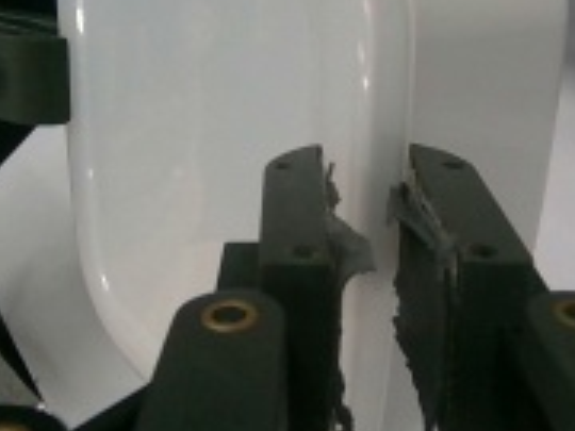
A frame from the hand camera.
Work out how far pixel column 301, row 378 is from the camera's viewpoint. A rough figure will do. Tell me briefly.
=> Close to 3 inches.
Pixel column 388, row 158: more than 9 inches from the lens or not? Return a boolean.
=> False
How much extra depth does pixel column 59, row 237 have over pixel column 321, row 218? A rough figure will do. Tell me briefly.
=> About 13 inches further away.
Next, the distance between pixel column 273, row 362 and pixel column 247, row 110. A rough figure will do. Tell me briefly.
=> About 3 inches, straight-line.
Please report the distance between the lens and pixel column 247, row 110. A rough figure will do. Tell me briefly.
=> 5 inches from the camera.
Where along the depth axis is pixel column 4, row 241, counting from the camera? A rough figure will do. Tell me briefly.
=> 17 inches, roughly.
